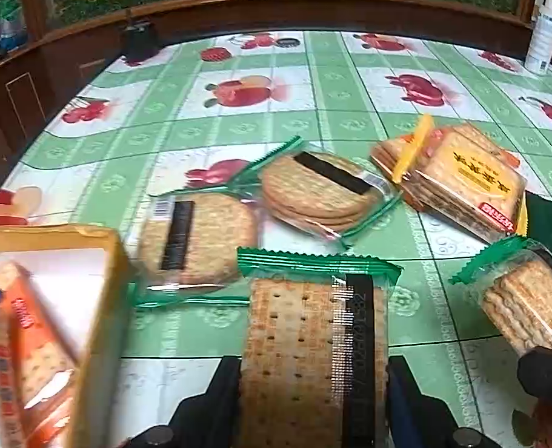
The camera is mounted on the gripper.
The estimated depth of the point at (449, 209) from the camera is 8.6 inches.
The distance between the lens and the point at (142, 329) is 7.5 inches.
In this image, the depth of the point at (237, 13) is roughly 42.1 inches.
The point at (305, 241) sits 9.1 inches from the camera.
